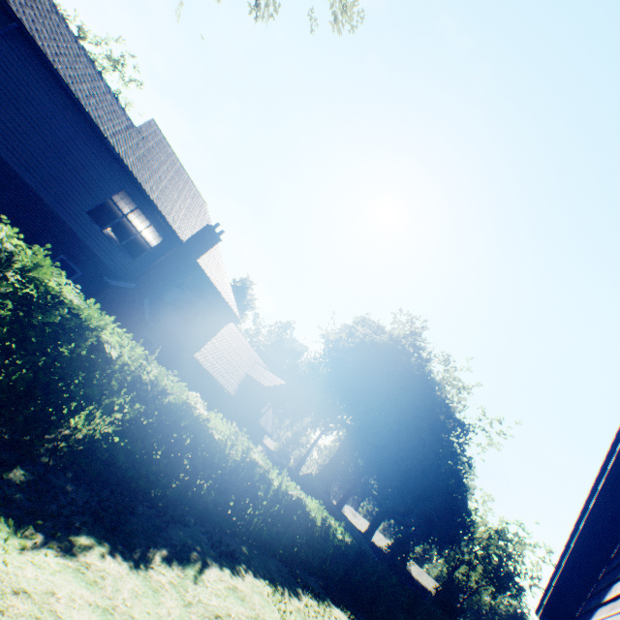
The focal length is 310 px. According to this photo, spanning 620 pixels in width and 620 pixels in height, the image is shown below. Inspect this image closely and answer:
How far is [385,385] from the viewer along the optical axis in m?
40.7

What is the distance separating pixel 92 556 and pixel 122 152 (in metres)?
14.7

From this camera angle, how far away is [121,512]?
629 centimetres

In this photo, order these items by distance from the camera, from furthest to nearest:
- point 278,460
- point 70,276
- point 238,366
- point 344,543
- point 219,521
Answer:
point 278,460, point 238,366, point 344,543, point 70,276, point 219,521

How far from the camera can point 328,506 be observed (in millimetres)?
32062

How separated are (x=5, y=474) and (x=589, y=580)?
1106 cm

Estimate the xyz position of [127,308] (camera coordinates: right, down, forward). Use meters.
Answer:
(-8.67, -0.07, 14.73)

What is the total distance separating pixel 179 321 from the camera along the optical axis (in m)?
17.3

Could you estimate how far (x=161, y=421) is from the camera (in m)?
7.48

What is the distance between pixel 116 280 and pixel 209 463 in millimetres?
9685

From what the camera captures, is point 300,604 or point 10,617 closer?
point 10,617

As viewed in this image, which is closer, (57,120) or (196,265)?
(57,120)

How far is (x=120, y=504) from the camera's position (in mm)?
6520

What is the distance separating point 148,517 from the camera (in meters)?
6.80

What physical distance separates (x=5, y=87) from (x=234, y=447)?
14585mm

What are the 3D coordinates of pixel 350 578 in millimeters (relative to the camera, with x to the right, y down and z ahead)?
(2306, 15420, 17781)

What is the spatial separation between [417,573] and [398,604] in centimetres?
5120

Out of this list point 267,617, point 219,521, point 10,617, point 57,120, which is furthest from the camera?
point 57,120

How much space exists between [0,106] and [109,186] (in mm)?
3831

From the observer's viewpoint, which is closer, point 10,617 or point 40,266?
point 10,617

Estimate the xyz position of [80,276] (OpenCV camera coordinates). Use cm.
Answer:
(-1009, -147, 1366)

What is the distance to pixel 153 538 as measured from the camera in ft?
21.1

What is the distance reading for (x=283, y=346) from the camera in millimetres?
71125
